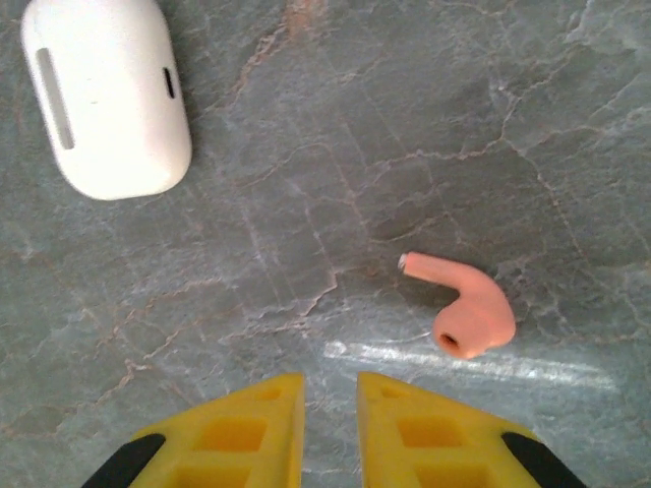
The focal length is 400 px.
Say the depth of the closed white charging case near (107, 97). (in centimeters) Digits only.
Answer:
10.7
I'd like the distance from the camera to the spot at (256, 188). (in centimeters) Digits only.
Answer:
12.0
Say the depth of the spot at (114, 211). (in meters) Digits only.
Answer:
0.145
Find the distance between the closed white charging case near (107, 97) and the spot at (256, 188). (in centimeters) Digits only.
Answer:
4.7
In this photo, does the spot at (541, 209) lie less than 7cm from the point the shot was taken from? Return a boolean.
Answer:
False
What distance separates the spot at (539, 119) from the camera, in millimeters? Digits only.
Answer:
88
